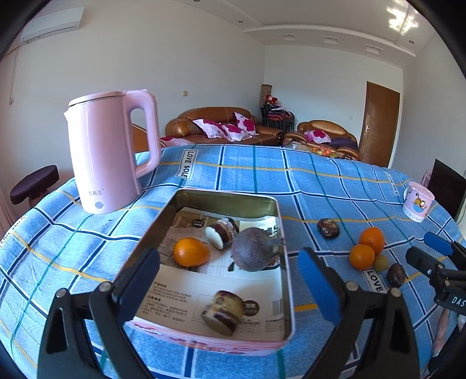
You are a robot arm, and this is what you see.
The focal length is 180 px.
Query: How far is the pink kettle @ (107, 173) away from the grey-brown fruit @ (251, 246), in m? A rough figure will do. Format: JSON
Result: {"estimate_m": 0.27}
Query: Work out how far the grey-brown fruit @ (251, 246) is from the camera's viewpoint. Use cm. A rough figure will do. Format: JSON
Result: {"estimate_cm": 17}
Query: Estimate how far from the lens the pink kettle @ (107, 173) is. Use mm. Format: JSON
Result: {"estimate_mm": 258}
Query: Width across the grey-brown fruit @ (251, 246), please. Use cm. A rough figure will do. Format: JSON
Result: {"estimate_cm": 4}
